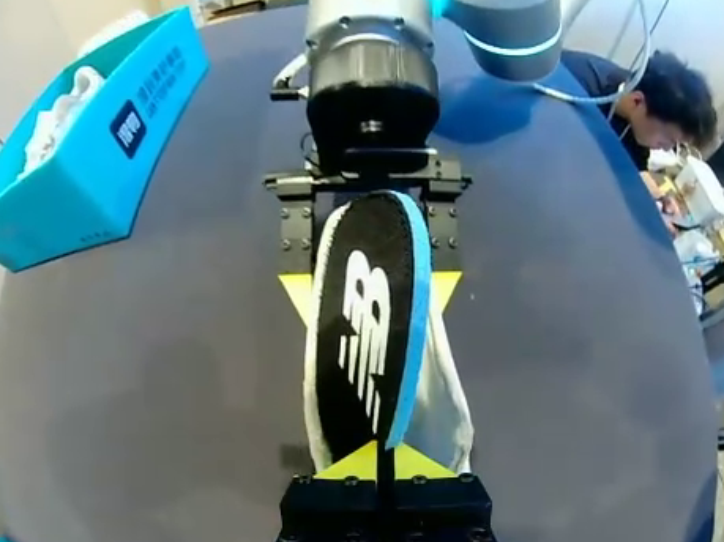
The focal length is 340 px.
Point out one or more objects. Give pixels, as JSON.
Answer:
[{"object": "blue-edged insole", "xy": [368, 325]}]

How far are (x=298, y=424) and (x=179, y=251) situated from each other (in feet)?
0.652

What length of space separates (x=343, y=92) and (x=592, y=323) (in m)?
0.269

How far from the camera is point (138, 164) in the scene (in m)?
0.314

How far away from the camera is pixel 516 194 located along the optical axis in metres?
0.307

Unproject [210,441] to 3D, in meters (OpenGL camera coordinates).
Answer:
(-0.119, -0.125, -0.212)

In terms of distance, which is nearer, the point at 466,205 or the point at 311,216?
the point at 311,216

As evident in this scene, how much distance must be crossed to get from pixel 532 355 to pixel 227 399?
0.791 ft

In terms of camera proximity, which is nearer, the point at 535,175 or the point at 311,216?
the point at 311,216

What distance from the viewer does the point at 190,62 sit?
39.8cm

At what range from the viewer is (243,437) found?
0.214 meters

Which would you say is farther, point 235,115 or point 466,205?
point 235,115

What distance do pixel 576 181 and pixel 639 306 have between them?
158 mm

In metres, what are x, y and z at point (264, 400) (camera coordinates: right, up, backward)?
(-0.074, -0.094, -0.227)

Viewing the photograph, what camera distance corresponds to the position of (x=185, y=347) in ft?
0.808

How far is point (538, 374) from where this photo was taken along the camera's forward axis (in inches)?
8.92

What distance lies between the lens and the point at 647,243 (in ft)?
0.927

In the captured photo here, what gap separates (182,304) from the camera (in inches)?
10.39
